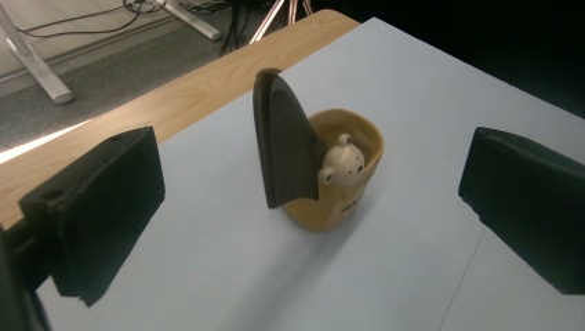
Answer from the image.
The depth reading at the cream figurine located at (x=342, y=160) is 0.194 m.
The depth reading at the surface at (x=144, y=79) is 1.313 m.
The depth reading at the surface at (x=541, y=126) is 0.405 m.
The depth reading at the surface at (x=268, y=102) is 0.093 m.
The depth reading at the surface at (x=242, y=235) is 0.260 m.
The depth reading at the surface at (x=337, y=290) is 0.241 m.
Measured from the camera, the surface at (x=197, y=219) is 0.264 m away.
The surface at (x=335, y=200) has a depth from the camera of 0.230 m.
